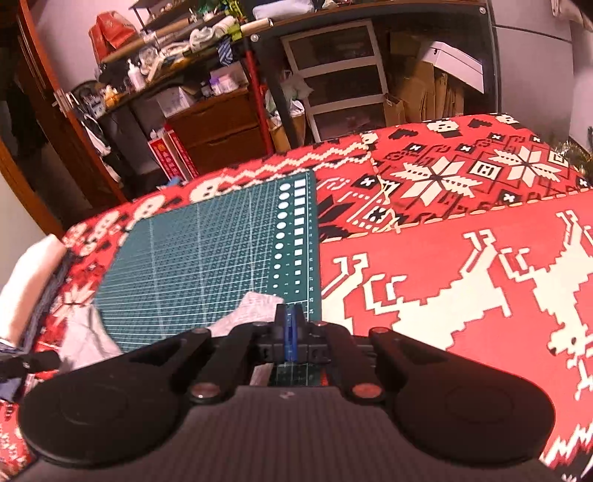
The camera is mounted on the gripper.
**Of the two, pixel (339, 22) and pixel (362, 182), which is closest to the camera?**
pixel (362, 182)

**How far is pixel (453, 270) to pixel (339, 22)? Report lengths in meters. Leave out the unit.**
1.358

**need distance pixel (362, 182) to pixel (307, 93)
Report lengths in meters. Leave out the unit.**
1.141

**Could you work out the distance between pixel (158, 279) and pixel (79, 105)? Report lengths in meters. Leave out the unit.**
1.686

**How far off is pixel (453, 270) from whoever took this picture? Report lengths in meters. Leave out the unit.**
0.179

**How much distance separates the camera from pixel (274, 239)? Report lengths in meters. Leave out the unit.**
0.271

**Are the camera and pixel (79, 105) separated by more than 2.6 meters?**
No.

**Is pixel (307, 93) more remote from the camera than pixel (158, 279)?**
Yes.

